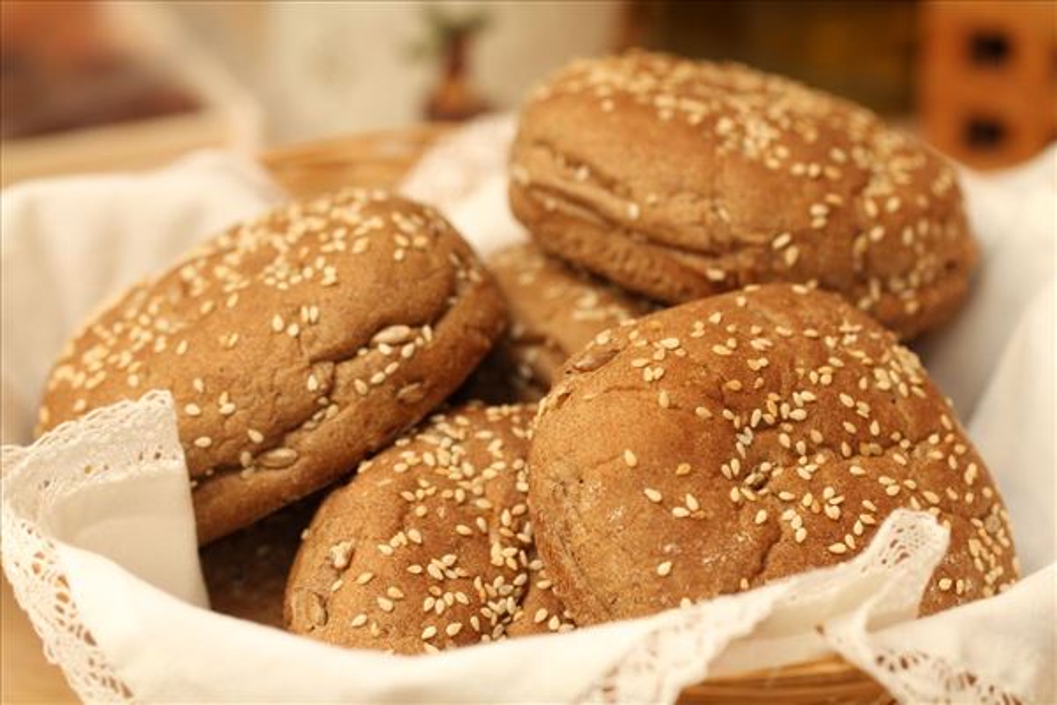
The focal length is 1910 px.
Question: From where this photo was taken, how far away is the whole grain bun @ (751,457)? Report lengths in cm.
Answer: The whole grain bun @ (751,457) sits about 40.0 cm away.

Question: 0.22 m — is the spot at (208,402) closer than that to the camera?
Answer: no

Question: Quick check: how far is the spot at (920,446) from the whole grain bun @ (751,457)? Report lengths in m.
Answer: Approximately 0.046 m.

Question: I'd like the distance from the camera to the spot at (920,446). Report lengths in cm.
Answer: 42.2 cm or so.

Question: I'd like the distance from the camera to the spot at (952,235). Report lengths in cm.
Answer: Approximately 47.3 cm.

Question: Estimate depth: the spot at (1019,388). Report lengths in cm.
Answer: Around 46.6 cm.

